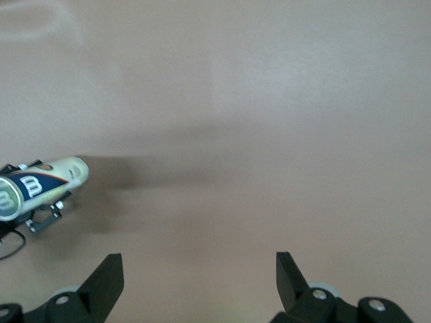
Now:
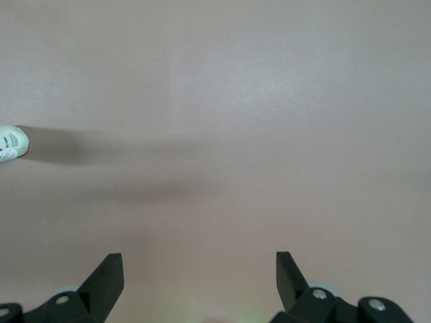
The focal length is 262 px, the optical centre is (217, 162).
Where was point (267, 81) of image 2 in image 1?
[312, 91]
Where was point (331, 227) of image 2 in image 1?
[391, 235]
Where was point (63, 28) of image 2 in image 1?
[110, 62]
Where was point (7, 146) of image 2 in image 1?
[72, 177]
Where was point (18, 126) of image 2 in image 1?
[79, 157]
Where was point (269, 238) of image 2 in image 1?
[323, 249]
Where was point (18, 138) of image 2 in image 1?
[80, 169]
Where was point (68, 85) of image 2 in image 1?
[118, 115]
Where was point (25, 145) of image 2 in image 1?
[86, 174]
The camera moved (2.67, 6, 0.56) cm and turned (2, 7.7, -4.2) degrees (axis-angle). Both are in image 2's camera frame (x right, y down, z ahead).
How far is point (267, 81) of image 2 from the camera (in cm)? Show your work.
Same point in image 1: (312, 91)
Lens distortion: small
Without the rotation = (312, 91) rotated by (-2, -7.7, 4.2) degrees = (278, 109)
Shift in y = 109 - 81 = 28 px
Pixels from centre = 109 - 162 = -53 px
Depth = (focal length * move down - pixels from centre * move ahead) / shift = (262 * 6 - (-53) * 0.56) / 28 = (1572 - (-29.68)) / 28 = 1601.68 / 28 = 57.2 cm
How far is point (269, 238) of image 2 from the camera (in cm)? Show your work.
Same point in image 1: (323, 249)
Lens distortion: small
Without the rotation = (323, 249) rotated by (-2, -7.7, 4.2) degrees = (278, 261)
Shift in y = 261 - 238 = 23 px
Pixels from centre = 261 - 162 = 99 px
Depth = (focal length * move down - pixels from centre * move ahead) / shift = (262 * 6 - 99 * 0.56) / 23 = (1572 - 55.44) / 23 = 1516.56 / 23 = 65.9 cm
